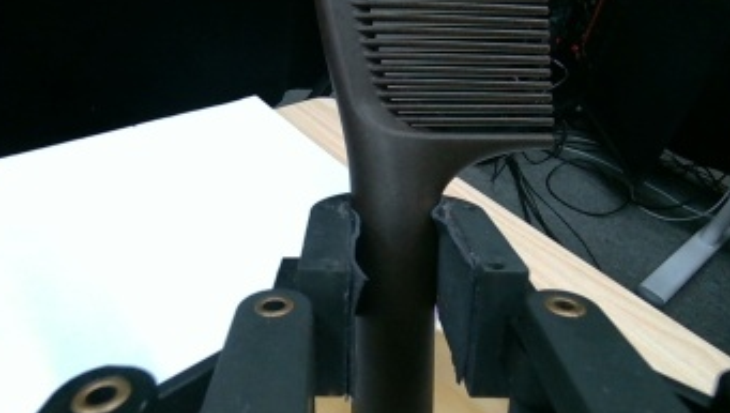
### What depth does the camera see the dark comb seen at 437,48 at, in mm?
It's roughly 95 millimetres from the lens.

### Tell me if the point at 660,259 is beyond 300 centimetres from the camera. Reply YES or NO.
NO

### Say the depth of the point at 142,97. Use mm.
The point at 142,97 sits about 729 millimetres away.

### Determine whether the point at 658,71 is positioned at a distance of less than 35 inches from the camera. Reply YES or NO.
NO

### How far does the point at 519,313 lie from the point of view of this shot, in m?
Somewhere near 0.073 metres.

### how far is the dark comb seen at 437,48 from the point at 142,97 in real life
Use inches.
Somewhere around 29.4 inches.

